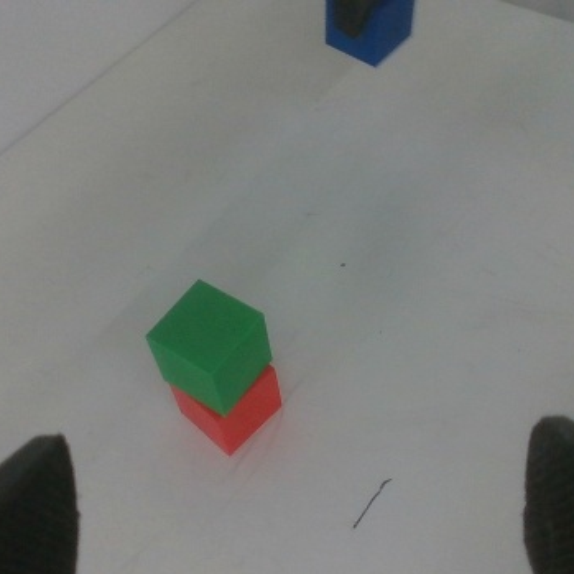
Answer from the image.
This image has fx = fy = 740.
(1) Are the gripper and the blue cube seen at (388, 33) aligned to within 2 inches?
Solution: No.
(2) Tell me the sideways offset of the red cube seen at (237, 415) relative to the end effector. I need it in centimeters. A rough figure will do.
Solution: Probably 3 centimeters to the left.
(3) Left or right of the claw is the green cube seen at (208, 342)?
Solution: Looks like left.
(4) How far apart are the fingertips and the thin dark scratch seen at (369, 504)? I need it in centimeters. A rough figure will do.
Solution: approx 37 centimeters
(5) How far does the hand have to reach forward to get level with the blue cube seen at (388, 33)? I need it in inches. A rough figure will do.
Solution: 16 inches more.
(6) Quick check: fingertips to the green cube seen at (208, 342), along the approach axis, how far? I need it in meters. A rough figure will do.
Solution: 0.28 meters more.
